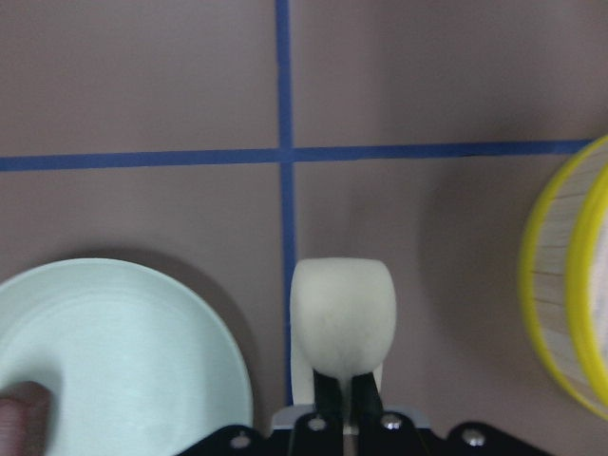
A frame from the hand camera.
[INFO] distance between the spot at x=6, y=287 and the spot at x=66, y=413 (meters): 0.094
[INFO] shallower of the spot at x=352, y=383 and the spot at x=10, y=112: spot at x=352, y=383
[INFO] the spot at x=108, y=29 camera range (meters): 0.301
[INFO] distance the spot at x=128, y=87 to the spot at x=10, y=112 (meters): 0.080
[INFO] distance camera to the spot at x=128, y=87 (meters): 0.301
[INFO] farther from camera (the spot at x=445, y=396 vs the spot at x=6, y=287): spot at x=445, y=396
